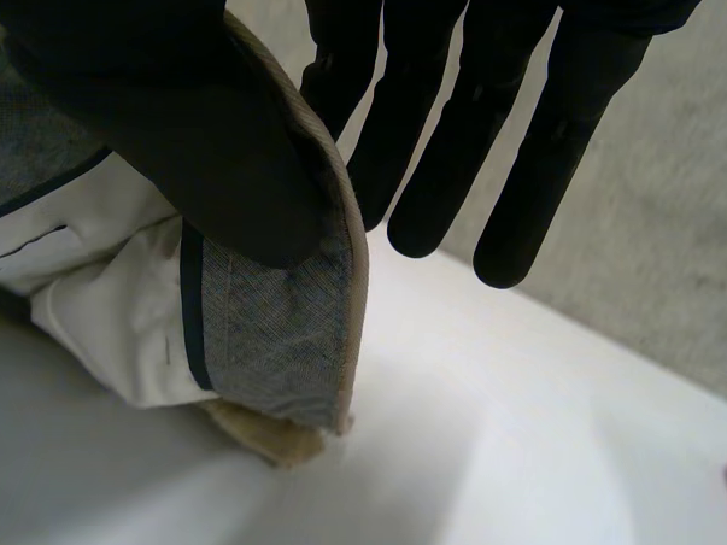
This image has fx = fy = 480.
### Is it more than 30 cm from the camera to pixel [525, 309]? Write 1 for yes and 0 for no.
1

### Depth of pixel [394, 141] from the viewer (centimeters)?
13.7 cm

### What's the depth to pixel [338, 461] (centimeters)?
22.4 cm

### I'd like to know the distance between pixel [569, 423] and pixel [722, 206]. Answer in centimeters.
34.1 cm

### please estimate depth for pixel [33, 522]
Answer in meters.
0.151 m

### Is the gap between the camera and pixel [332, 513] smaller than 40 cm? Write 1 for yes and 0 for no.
1

